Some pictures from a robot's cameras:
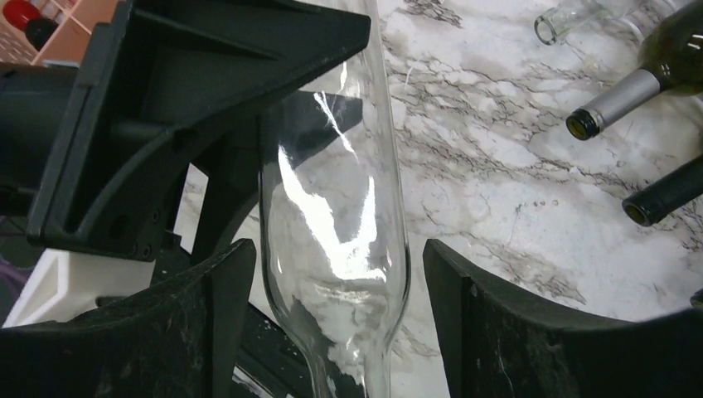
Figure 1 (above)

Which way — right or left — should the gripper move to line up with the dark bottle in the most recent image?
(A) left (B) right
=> (B) right
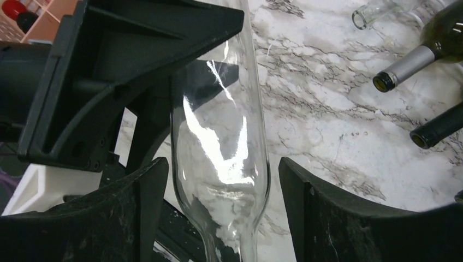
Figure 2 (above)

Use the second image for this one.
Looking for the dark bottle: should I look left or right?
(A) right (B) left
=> (A) right
